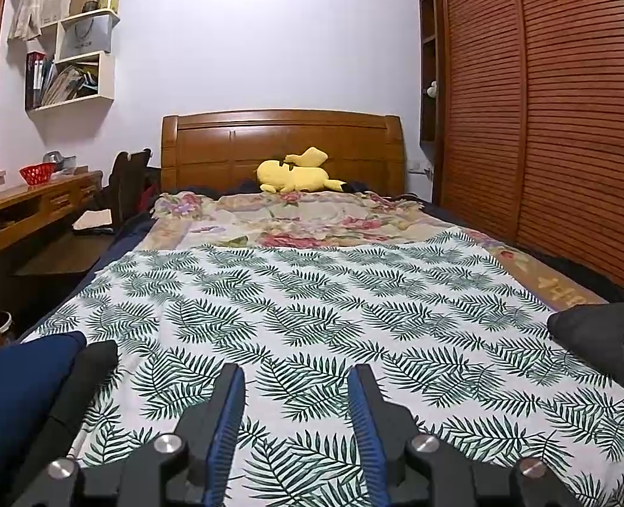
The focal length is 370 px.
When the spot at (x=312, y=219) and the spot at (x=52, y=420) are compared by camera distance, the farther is the spot at (x=312, y=219).
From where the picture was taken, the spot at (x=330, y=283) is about 93 centimeters away.
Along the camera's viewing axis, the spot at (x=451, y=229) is 124 centimeters out.
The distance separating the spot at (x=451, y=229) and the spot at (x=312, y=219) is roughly 67 centimeters.
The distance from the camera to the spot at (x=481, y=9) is 133 centimeters.
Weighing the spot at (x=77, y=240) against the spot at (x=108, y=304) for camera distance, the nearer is the spot at (x=108, y=304).
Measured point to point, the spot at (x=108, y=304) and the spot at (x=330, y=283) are 55 centimeters apart.
